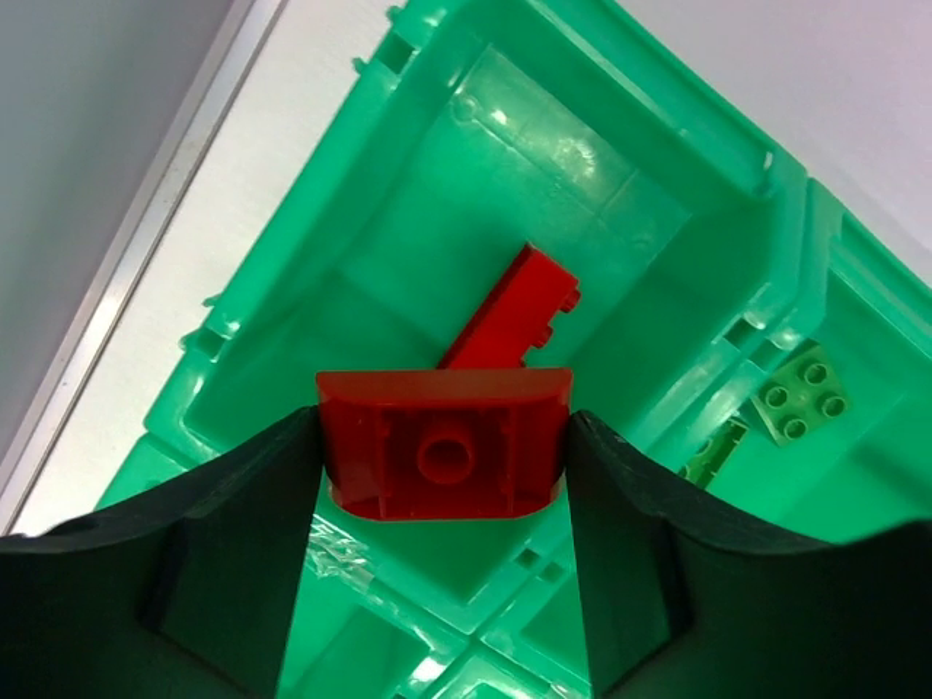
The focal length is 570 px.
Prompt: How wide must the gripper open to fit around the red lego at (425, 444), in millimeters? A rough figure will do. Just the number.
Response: 34

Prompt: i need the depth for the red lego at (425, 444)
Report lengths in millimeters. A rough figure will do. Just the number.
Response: 121

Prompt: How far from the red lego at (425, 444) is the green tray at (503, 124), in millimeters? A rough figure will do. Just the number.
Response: 136

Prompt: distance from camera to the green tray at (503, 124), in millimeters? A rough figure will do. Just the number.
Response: 206

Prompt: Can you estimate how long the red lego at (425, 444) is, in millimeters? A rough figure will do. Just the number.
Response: 53

